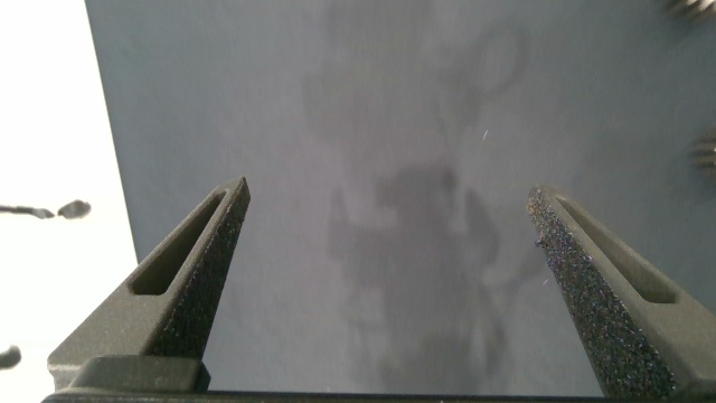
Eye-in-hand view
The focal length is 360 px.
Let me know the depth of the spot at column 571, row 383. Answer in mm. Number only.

284

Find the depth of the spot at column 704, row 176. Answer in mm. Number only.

255

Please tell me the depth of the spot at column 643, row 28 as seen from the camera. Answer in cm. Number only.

25.0

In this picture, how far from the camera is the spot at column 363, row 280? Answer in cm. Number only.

30.2

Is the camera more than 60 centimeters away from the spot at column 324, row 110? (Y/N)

N

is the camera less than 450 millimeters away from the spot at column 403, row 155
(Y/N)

Y

